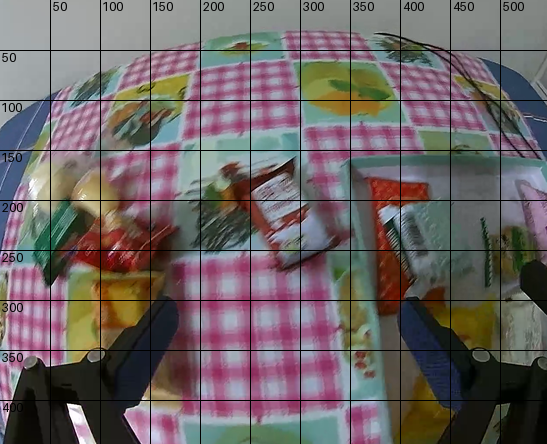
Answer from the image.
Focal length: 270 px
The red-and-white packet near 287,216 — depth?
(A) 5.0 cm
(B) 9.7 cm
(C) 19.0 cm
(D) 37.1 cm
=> C
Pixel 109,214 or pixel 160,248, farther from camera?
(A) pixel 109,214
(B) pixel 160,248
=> B
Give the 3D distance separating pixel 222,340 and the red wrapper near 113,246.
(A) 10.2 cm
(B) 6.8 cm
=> A
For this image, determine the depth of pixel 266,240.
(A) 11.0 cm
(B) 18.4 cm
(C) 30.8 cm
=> B
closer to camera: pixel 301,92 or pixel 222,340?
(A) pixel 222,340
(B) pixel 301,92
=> A
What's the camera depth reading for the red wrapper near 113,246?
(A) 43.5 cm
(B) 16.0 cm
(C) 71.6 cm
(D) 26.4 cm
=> B
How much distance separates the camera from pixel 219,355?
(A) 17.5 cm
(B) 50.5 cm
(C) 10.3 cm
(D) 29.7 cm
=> A
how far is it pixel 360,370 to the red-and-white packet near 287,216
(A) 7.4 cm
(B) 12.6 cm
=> B
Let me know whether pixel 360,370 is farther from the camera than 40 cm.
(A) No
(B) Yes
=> A
